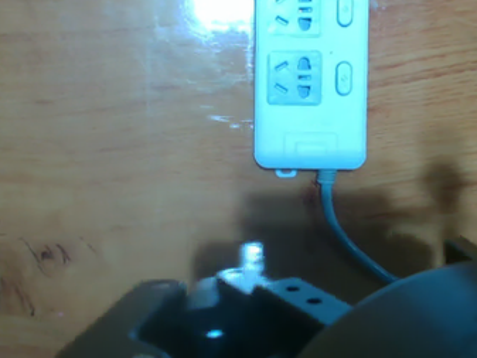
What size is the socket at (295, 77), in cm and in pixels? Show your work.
True size ≈ 3.2 cm
Edges: (295, 51), (295, 104)
Apparent size = 104 - 51 = 53 px
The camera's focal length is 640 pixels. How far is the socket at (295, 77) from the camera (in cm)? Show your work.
Distance from the camera = focal length × true size / apparent size = 640 × 3.2 / 53 = 38.6 cm
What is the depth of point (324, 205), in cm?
42.7
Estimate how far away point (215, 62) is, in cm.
42.5
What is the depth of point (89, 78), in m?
0.426
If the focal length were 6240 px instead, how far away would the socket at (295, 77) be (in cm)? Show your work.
Distance from the camera = focal length × true size / apparent size = 6240 × 3.2 / 53 = 376.8 cm
